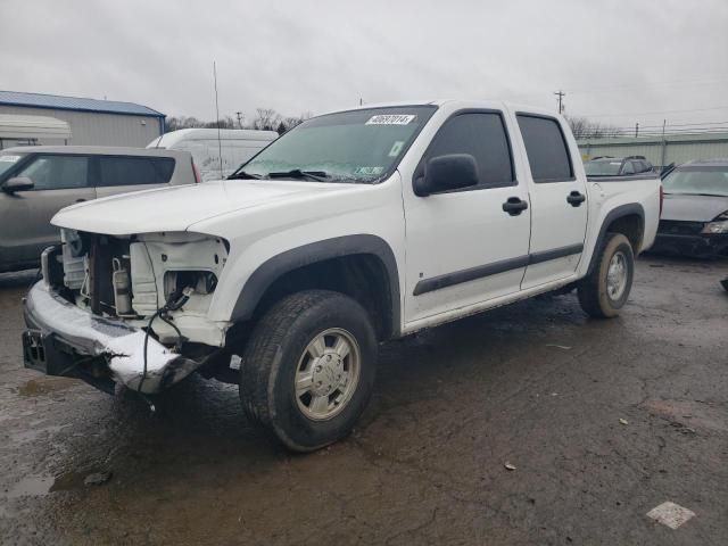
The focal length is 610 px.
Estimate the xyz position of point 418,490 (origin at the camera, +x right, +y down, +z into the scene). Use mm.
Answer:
(252, 1018, 2857)

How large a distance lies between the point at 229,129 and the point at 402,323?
13.6 meters

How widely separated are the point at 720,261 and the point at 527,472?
26.5ft

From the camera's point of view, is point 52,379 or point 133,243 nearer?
point 133,243

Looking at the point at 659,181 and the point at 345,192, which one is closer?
the point at 345,192

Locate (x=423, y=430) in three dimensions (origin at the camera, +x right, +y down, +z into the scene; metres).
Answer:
(0.34, 0.90, 3.51)

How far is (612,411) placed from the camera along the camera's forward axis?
148 inches

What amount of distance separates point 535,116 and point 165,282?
3.28 meters

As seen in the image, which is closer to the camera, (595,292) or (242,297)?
(242,297)

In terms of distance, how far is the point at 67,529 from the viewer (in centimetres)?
257

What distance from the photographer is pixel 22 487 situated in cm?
292

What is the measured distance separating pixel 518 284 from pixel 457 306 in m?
0.77

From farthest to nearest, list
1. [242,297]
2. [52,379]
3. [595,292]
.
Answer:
[595,292], [52,379], [242,297]

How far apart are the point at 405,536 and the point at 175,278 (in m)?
1.57

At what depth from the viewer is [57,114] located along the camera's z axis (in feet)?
89.9

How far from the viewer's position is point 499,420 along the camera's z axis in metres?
3.64

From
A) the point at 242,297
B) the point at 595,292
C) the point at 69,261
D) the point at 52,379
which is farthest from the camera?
the point at 595,292

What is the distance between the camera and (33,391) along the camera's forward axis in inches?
164

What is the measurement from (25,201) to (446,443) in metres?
6.50

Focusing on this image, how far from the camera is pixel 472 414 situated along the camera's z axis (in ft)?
12.2

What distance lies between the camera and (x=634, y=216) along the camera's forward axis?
602 cm

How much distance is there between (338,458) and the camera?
3.17 m

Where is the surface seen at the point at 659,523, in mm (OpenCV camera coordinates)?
(1249, 1061, 2588)
